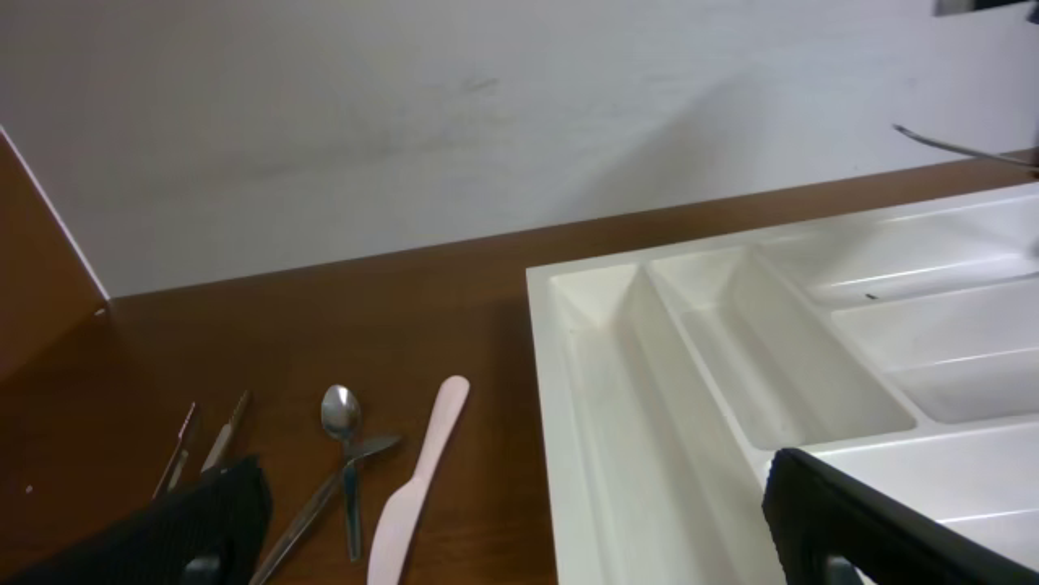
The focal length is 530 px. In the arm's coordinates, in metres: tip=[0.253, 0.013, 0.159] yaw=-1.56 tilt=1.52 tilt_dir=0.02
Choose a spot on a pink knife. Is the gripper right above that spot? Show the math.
Pink knife: pixel (398, 519)
Going straight down, the gripper lands: below the picture
Gap right in the picture ≈ -0.099 m
Gap up in the picture ≈ 0.132 m
Picture right, in the arm's axes = (cos(yaw), sin(yaw)) = (cos(-1.56), sin(-1.56)) = (0.011, -1.000)
Picture up, in the arm's axes = (-sin(yaw), cos(yaw)) = (1.000, 0.011)
Move = gap right × picture right + gap up × picture up = -0.099 × (0.011, -1.000) + 0.132 × (1.000, 0.011) = (0.131, 0.100) m
Target = tip + move = (0.253, 0.013) + (0.131, 0.100) = (0.384, 0.113) m
Distance to move = √(0.131² + 0.100²) = 0.165 m
Lined up (within 0.02 m)? 0.165 ≥ 0.02, so no
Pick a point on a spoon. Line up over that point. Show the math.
Spoon: pixel (341, 408)
Going straight down, the gripper lands: below the picture
Gap right in the picture ≈ -0.153 m
Gap up in the picture ≈ 0.215 m
Picture right, in the arm's axes = (cos(yaw), sin(yaw)) = (cos(-1.56), sin(-1.56)) = (0.011, -1.000)
Picture up, in the arm's axes = (-sin(yaw), cos(yaw)) = (1.000, 0.011)
Move = gap right × picture right + gap up × picture up = -0.153 × (0.011, -1.000) + 0.215 × (1.000, 0.011) = (0.213, 0.155) m
Target = tip + move = (0.253, 0.013) + (0.213, 0.155) = (0.466, 0.168) m
Distance to move = √(0.213² + 0.155²) = 0.263 m
Lined up to begin with (within 0.02 m)? 0.263 ≥ 0.02, so no
